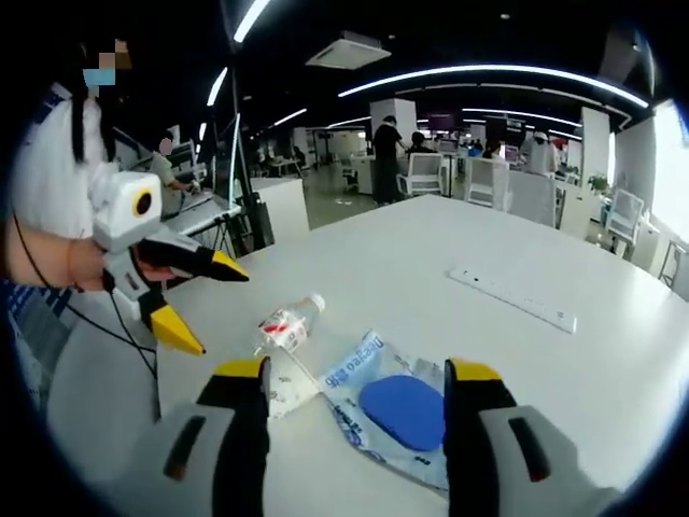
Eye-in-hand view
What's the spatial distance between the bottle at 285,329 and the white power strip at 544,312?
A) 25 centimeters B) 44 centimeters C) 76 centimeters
B
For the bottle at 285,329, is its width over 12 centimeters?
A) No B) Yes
A
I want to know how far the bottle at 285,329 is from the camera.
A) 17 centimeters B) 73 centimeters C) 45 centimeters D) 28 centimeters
D
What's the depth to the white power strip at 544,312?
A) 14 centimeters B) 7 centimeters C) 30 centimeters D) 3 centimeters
C
